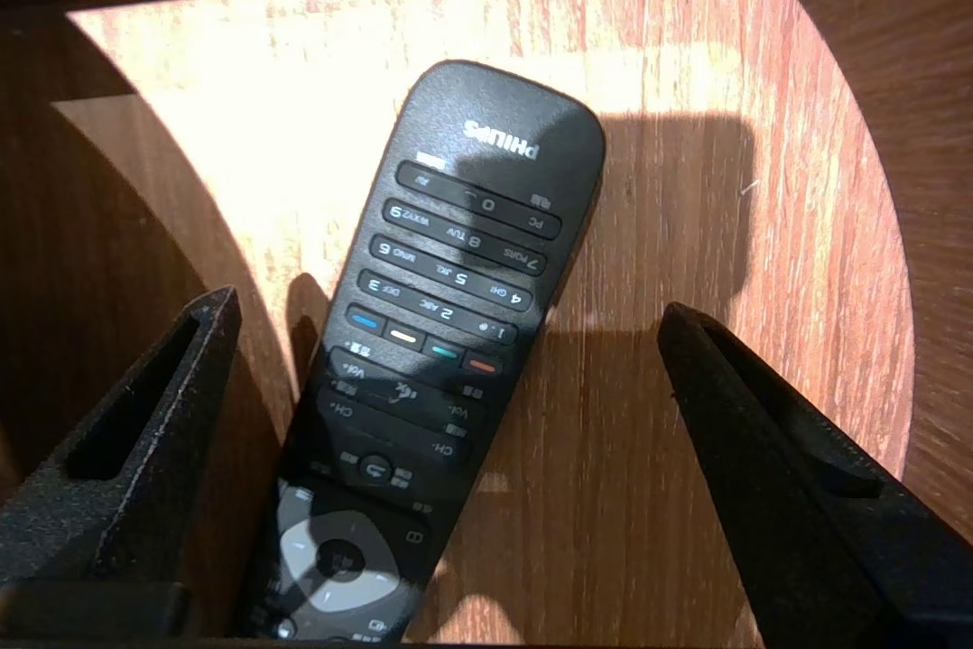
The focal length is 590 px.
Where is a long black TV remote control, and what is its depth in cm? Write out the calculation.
Pixel: (486, 185)
Edges: (322, 335), (507, 404)
Span in pixels = √((507 - 322)² + (404 - 335)²) = 197 px
Real span ≈ 5.3 cm
Distance from the camera = focal length · real span / span in pixels = 590 · 5.3 / 197 = 15.9 cm
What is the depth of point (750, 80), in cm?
14.4
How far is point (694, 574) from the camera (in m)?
0.176
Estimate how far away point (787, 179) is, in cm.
14.8
